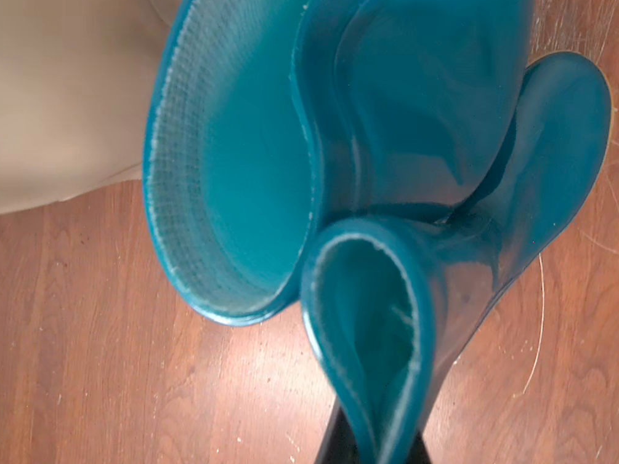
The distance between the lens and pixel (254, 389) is 43.4 cm.
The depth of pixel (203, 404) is 46.0 cm.
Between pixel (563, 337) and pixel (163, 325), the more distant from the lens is pixel (163, 325).
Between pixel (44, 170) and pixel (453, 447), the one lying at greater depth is pixel (453, 447).
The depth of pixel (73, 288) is 50.7 cm.
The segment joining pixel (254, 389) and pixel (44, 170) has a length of 26.9 cm.
